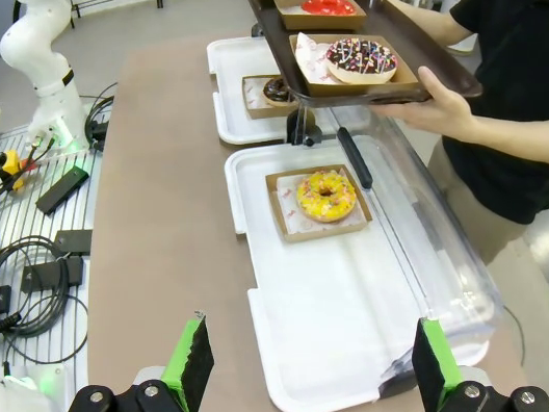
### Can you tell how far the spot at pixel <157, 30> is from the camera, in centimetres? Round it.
That's 296 centimetres.

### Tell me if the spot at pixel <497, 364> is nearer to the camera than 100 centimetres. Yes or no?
Yes.

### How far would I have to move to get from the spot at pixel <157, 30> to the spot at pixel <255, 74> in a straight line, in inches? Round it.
Around 102 inches, point to point.

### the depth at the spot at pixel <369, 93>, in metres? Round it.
The depth is 0.45 metres.

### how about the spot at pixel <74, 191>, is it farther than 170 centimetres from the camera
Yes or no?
No.

